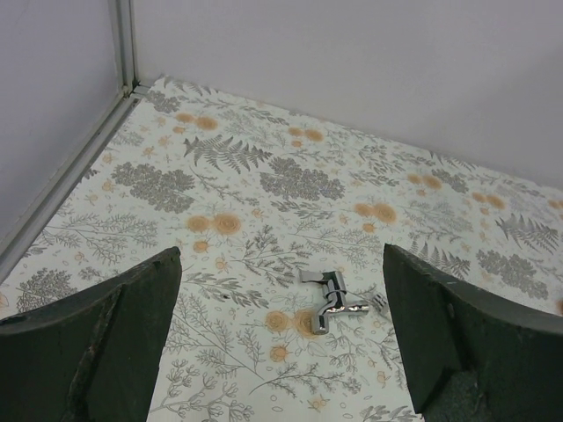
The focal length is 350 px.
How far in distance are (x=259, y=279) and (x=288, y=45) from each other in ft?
1.476

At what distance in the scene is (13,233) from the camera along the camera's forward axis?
42.1 centimetres

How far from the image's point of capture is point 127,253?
1.419 ft

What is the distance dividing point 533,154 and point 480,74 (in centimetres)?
26.0

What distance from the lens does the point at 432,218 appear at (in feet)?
2.068

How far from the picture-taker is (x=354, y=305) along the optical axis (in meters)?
0.446

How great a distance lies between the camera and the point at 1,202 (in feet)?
1.406

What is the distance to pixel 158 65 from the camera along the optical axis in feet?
2.292

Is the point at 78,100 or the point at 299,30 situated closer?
the point at 78,100

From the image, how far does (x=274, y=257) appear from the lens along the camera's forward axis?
487mm

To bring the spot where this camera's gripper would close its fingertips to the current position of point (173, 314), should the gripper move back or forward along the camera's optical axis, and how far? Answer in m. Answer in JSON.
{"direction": "forward", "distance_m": 0.249}

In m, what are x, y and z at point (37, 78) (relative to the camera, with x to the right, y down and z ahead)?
(-0.330, -0.176, 0.451)

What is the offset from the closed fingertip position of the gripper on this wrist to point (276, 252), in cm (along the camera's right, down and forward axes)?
(-1.2, 3.8, 34.3)

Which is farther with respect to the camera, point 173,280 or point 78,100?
point 78,100

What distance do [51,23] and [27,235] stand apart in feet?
0.922

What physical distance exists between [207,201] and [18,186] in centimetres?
24.9

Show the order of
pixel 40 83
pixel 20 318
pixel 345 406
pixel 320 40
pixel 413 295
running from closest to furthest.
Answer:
pixel 20 318
pixel 413 295
pixel 345 406
pixel 40 83
pixel 320 40

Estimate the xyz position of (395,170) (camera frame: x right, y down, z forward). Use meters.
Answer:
(0.220, -0.083, 0.698)

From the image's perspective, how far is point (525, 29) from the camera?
0.598 m

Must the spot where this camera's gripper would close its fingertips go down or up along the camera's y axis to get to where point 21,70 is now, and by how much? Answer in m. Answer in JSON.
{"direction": "up", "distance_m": 0.193}

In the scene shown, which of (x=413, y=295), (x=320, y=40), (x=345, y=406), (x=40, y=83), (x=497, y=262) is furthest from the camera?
(x=320, y=40)

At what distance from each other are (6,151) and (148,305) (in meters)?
0.447

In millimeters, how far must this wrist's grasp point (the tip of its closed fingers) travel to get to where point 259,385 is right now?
281

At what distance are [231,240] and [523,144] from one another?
27.37 inches

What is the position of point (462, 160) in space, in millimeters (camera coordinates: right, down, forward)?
(407, -120, 796)

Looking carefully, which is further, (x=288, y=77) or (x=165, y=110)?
(x=288, y=77)

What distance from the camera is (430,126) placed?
2.457ft
